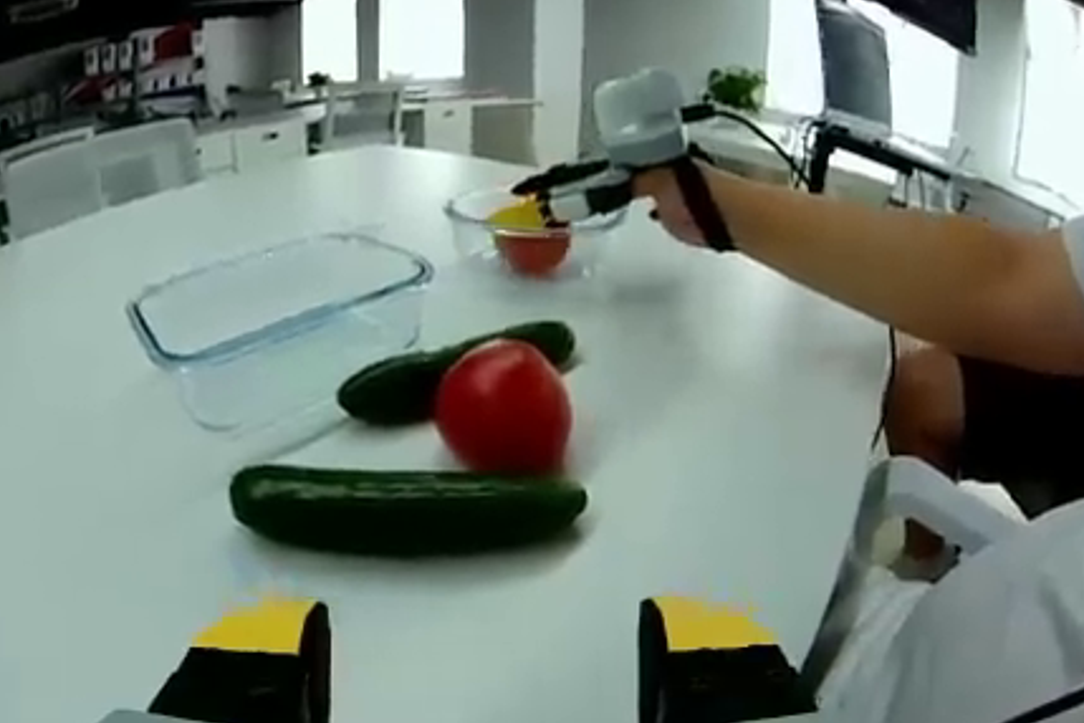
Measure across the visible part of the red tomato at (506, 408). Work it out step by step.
Physical size: about 6.3 cm
Edge pixels: (435, 408), (569, 408)
Size in pixels = 569 - 435 = 134 px
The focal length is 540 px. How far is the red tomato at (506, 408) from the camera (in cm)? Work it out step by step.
Depth = focal length * physical size / size in pixels = 540 * 6.3 / 134 = 25.4 cm
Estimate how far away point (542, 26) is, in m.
3.528
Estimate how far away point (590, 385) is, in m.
0.340
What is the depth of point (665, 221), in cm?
42.0
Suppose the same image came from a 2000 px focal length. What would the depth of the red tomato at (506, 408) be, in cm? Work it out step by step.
Depth = focal length * physical size / size in pixels = 2000 * 6.3 / 134 = 94.0 cm
